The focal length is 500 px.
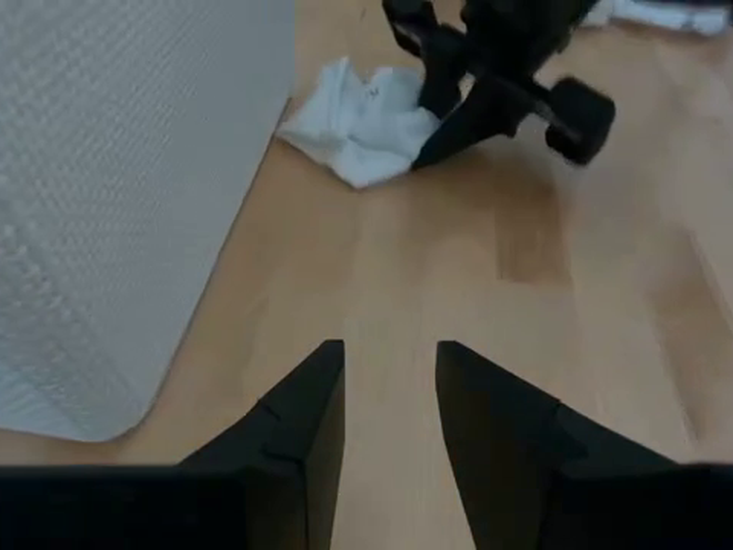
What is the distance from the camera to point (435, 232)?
320mm

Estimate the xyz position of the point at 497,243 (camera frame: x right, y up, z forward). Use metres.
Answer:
(0.082, 0.020, 0.317)

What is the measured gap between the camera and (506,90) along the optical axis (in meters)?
0.324

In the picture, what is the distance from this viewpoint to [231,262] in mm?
293

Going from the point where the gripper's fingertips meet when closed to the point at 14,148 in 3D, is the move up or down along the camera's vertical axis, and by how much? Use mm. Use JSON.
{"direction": "up", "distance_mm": 49}

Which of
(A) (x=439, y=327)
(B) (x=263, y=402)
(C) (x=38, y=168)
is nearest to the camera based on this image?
(B) (x=263, y=402)

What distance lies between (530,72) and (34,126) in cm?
30.7

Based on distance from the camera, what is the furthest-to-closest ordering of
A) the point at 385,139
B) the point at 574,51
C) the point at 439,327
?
1. the point at 574,51
2. the point at 385,139
3. the point at 439,327

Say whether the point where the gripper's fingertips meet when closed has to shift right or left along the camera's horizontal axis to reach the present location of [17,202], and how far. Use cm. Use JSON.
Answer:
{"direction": "left", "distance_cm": 9.0}

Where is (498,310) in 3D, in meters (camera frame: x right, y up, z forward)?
(0.074, -0.020, 0.281)

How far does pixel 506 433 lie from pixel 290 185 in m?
0.293

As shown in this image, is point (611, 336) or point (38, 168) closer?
point (38, 168)

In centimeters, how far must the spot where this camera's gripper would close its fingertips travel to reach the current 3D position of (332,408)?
3.1

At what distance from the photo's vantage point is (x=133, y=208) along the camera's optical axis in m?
0.171

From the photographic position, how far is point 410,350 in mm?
260

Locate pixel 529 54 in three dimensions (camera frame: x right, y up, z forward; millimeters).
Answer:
(105, 143, 323)

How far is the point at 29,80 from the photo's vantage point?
112 millimetres

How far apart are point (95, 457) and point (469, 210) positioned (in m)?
0.258

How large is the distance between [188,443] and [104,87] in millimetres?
154

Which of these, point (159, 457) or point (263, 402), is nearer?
point (263, 402)

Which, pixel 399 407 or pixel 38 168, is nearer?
pixel 38 168

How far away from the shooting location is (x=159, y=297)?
20.9cm

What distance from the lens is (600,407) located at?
0.245 metres

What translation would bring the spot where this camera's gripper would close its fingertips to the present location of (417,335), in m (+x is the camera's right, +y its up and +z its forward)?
(0.021, -0.012, 0.158)

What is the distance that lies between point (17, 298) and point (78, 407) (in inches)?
2.86

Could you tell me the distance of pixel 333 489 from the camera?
91 millimetres

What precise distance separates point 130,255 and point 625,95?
1.450 feet
